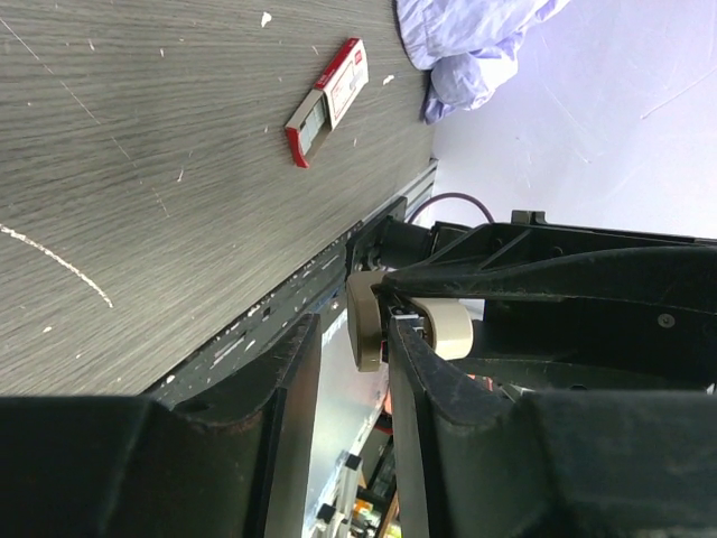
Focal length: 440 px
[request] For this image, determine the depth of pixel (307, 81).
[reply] It's roughly 12 in from the lens.
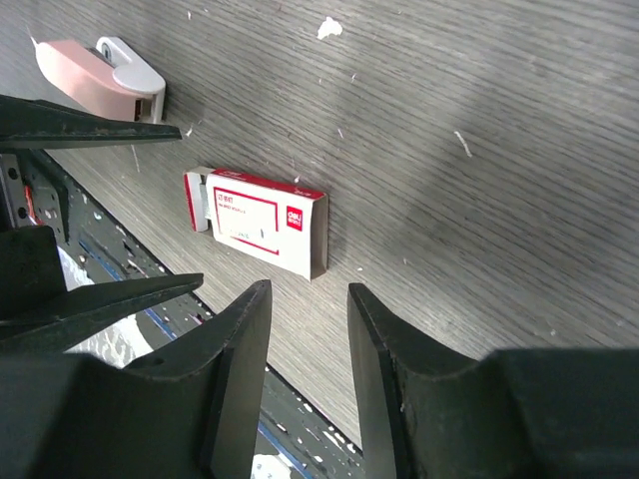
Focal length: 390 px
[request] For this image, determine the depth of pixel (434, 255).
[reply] It's roughly 6 in from the lens.
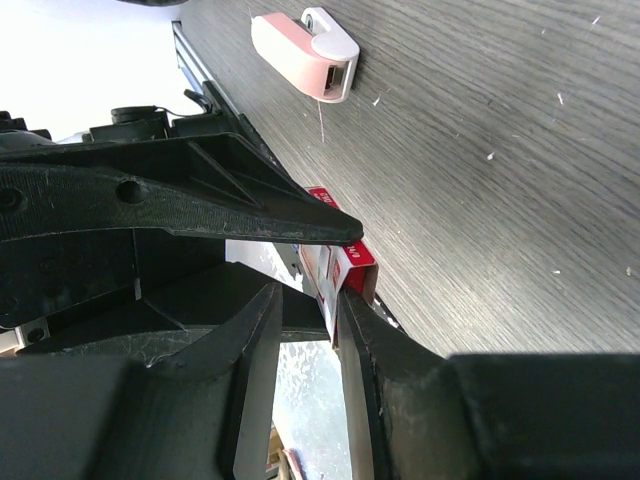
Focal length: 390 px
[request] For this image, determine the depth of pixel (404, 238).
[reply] It's roughly 9 in from the lens.
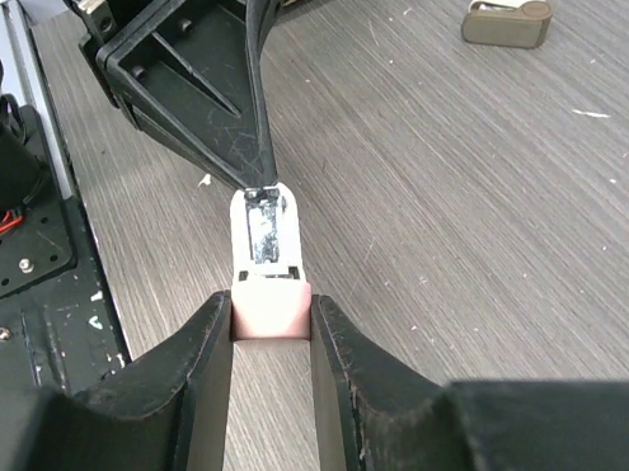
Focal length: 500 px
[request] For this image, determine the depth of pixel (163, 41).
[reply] It's roughly 8 in from the lens.
